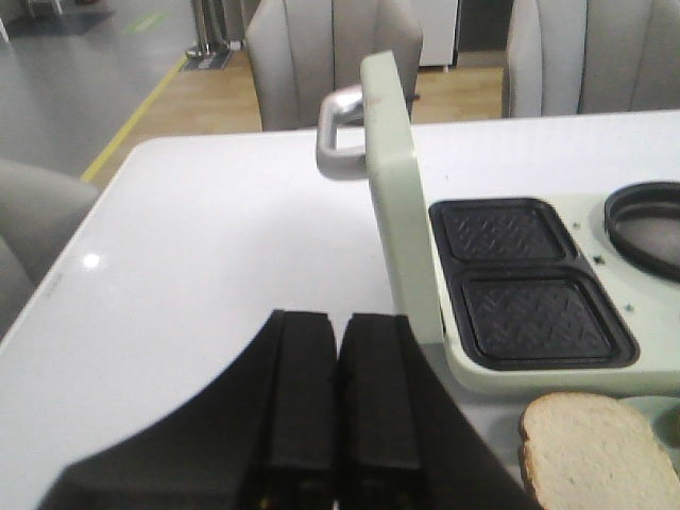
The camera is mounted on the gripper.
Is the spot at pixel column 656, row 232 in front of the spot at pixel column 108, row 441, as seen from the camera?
No
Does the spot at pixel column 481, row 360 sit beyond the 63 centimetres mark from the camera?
No
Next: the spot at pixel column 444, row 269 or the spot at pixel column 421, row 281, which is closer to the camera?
The spot at pixel column 421, row 281
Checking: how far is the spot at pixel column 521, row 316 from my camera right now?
46.2 centimetres
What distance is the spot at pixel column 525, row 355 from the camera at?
42.1 centimetres
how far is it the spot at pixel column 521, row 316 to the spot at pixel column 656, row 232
20.4 centimetres
